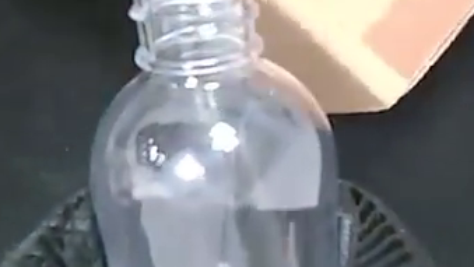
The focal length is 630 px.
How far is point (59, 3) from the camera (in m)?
0.18
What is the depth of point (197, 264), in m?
0.13
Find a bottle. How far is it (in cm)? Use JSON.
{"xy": [216, 182], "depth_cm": 12.3}
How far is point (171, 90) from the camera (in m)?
0.13
